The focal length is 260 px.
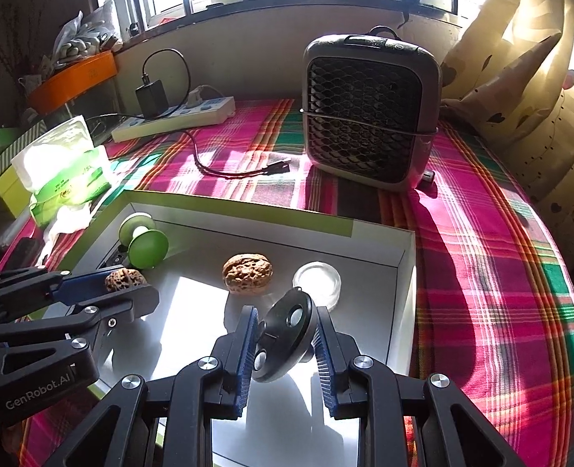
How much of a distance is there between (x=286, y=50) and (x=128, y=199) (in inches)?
16.54

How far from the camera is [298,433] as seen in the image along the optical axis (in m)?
0.098

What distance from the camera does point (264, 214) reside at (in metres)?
0.169

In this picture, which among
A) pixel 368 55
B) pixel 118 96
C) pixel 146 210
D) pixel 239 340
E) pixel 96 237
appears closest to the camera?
pixel 239 340

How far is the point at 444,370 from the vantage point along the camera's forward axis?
0.112 m

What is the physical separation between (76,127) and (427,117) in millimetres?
412

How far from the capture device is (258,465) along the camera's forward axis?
0.086m

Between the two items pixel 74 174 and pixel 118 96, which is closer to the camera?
pixel 74 174

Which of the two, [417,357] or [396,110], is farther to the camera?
[396,110]

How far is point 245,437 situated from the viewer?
0.320 feet

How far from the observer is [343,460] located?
0.279 feet

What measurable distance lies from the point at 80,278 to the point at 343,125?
22.1 centimetres

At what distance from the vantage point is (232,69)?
1.513 ft

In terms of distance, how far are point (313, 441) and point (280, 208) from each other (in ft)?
0.445

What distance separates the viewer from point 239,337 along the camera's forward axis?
91mm

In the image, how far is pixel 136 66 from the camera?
0.461m

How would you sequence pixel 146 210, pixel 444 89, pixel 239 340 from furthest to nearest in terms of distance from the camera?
pixel 444 89, pixel 146 210, pixel 239 340

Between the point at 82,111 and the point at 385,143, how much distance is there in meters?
0.651

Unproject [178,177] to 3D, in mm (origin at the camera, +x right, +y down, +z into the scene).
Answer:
(-121, -64, 265)

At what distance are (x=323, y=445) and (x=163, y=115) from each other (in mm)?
484

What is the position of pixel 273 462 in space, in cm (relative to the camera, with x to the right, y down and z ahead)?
(-0.6, 11.1, 8.8)

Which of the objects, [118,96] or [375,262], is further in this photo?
[118,96]

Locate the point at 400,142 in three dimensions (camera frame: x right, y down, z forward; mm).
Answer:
(87, -71, 175)
